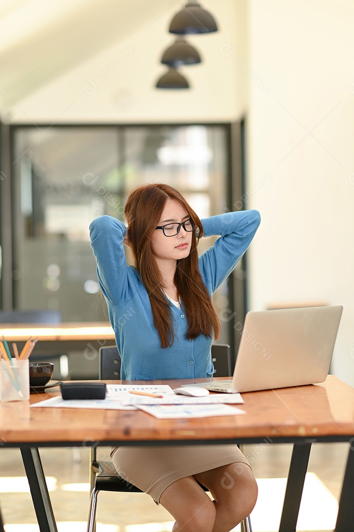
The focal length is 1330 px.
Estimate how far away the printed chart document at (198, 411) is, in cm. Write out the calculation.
Edge pixels: (146, 412), (244, 410)
Actual size ≈ 30.2 cm
Size in the image = sqrt((244 - 146)^2 + (412 - 410)^2) = 98 px
Depth = focal length * actual size / size in the image = 1330 * 30.2 / 98 = 409.9 cm
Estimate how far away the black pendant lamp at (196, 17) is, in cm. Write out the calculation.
Edge pixels: (168, 28), (217, 27)
Actual size ≈ 28.3 cm
Size in the image = sqrt((217 - 168)^2 + (28 - 27)^2) = 49 px
Depth = focal length * actual size / size in the image = 1330 * 28.3 / 49 = 768.1 cm
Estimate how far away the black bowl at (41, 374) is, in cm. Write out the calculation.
Edge pixels: (41, 362), (41, 386)
Actual size ≈ 8.3 cm
Size in the image = 386 - 362 = 24 px
Depth = focal length * actual size / size in the image = 1330 * 8.3 / 24 = 460.0 cm
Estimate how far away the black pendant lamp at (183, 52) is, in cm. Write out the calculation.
Edge pixels: (160, 59), (201, 59)
Actual size ≈ 27.5 cm
Size in the image = 201 - 160 = 41 px
Depth = focal length * actual size / size in the image = 1330 * 27.5 / 41 = 892.1 cm
